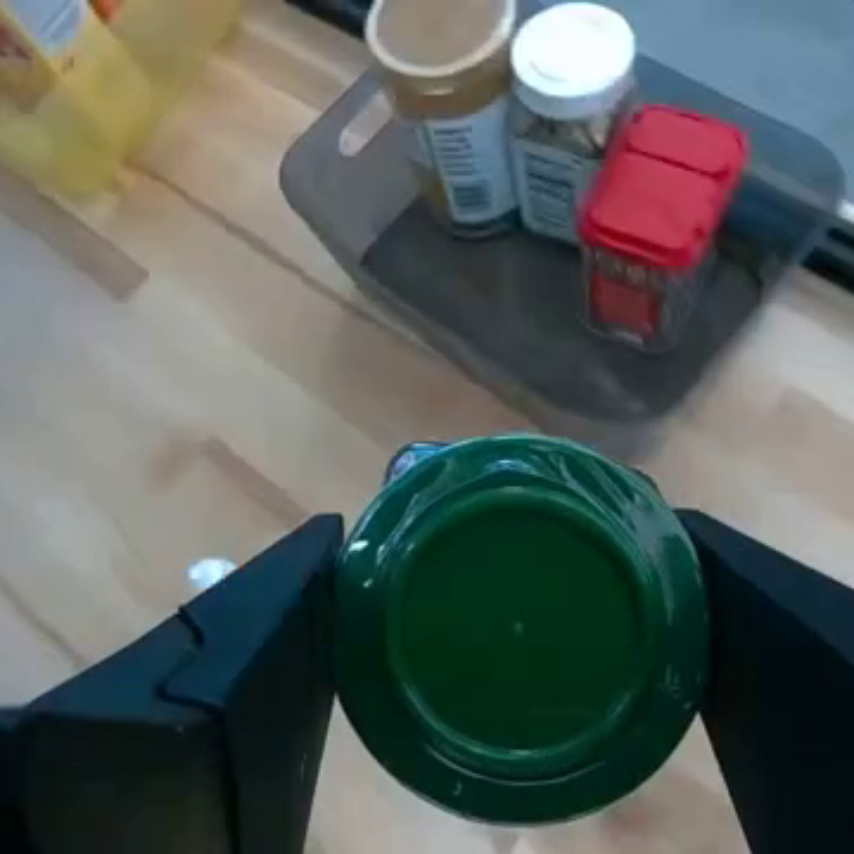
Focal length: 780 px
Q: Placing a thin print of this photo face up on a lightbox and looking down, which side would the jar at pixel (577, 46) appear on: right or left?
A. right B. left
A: A
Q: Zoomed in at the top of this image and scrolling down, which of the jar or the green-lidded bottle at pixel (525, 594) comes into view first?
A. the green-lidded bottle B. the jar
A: B
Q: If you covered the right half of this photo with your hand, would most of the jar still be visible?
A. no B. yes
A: A
